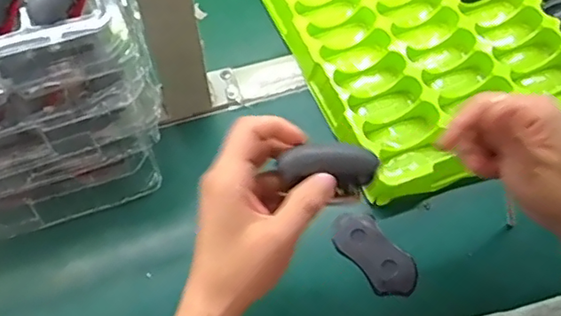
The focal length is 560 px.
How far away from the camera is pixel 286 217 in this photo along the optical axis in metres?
0.326

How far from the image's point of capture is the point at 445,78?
55.4 cm

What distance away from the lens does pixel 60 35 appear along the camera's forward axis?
0.339 meters

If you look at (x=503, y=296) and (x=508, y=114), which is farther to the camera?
(x=503, y=296)

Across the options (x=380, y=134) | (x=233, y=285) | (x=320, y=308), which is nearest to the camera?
(x=233, y=285)

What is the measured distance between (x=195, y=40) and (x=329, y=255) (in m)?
0.208

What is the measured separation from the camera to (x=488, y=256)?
47.5cm

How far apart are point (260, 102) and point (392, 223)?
0.169 metres

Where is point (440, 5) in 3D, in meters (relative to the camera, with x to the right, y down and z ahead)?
(0.161, -0.153, 0.566)

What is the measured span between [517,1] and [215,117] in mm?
332

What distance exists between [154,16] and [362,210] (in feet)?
0.769

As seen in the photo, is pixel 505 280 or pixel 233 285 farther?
pixel 505 280

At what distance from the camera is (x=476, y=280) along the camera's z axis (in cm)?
46.7

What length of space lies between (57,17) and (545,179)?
312 mm

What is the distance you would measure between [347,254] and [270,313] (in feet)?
0.272

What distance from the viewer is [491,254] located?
0.476m

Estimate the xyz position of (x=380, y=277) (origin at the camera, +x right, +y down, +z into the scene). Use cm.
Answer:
(8.3, 9.9, 46.6)

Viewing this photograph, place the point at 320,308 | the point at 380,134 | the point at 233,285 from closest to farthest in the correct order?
the point at 233,285 < the point at 320,308 < the point at 380,134

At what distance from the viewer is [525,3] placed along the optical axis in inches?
22.86

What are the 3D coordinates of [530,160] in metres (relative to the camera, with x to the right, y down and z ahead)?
(0.150, 0.001, 0.340)

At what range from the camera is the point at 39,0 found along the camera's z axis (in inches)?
13.14

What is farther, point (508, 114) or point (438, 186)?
point (438, 186)

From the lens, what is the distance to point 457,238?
0.479 meters
